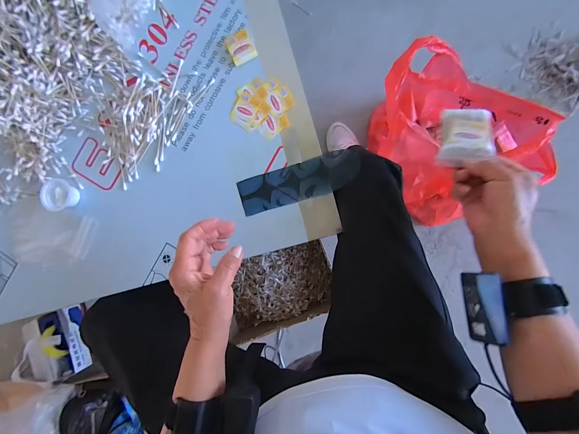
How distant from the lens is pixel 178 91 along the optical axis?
0.455 m

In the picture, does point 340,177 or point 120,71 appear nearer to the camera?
point 340,177

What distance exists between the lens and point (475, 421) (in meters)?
0.316

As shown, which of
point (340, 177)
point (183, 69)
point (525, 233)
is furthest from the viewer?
point (183, 69)

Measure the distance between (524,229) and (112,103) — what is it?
61.9 centimetres

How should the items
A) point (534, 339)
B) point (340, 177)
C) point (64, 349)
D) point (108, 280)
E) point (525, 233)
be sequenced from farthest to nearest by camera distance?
point (64, 349), point (108, 280), point (340, 177), point (525, 233), point (534, 339)

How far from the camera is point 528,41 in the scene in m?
0.836

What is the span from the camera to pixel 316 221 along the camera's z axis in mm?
425

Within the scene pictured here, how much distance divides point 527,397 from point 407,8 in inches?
41.64

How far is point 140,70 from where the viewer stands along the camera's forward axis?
466 mm

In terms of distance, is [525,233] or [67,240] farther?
[67,240]

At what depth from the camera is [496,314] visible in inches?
10.33

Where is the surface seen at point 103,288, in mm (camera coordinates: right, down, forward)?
(-434, 167, 629)

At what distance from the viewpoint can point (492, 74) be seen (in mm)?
843

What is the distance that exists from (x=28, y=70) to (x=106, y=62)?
116 millimetres

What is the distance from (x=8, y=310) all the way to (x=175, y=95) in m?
0.505

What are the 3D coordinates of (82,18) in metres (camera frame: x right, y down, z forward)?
(-0.330, -0.317, 0.429)

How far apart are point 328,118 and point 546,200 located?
80.4 cm

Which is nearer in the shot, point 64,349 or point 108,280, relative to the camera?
point 108,280

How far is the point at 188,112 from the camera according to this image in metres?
0.455

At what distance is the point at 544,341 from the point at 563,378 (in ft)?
0.099

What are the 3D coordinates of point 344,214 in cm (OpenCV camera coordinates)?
(8.5, -0.4, 41.7)

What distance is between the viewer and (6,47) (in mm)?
429
